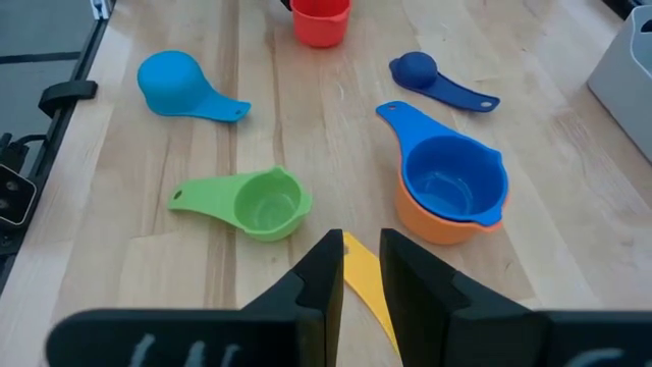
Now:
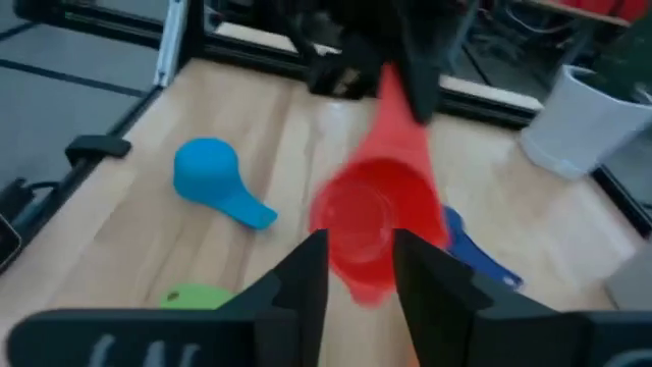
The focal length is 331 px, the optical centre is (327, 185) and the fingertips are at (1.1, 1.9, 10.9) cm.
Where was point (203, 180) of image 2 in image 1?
[173, 94]
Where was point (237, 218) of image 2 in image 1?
[216, 119]
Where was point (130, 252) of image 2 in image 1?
[131, 172]
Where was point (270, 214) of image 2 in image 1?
[244, 106]
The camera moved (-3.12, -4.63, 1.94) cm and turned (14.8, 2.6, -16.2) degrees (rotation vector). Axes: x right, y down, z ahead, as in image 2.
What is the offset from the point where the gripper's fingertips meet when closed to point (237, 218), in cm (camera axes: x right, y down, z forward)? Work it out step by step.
Match in image 1: (216, 119)
Lens distortion: small
Corrected for the turn = (216, 119) rotated by (-14.8, -2.6, 16.2) degrees = (213, 174)
Parallax in y = 174 - 218 = -44 px
Pixels from centre = 174 - 185 = -11 px
Depth = (focal length * move down - pixels from centre * move ahead) / parallax = (331 * (-4.63) - (-11) * 1.94) / (-44) = (-1532.53 - (-21.34)) / (-44) = -1511.19 / (-44) = 34.3 cm
Right of the camera = (x - centre x) * depth / focal length = (237 - 327) * 34.3 / 331 = -9.3 cm
Down from the camera = (y - centre y) * depth / focal length = (218 - 185) * 34.3 / 331 = 3.4 cm
From the fingertips = (right, down, depth) - fingertips = (-9.3, 3.4, 34.3) - (1.1, 1.9, 10.9) = (-10.4, 1.5, 23.4) cm
Between the fingers? no
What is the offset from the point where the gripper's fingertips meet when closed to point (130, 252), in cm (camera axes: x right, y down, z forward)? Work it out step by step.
Match in image 1: (131, 172)
Lens distortion: small
Corrected for the turn = (131, 172) rotated by (-14.8, -2.6, 16.2) degrees = (110, 199)
Parallax in y = 199 - 252 = -53 px
Pixels from centre = 199 - 185 = 14 px
Depth = (focal length * move down - pixels from centre * move ahead) / parallax = (331 * (-4.63) - 14 * 1.94) / (-53) = (-1532.53 - 27.16) / (-53) = -1559.69 / (-53) = 29.4 cm
Right of the camera ≈ -17.7 cm
Down from the camera ≈ 6.0 cm
From the fingertips = (right, down, depth) - fingertips = (-17.7, 6.0, 29.4) - (1.1, 1.9, 10.9) = (-18.8, 4.1, 18.5) cm
Between the fingers? no
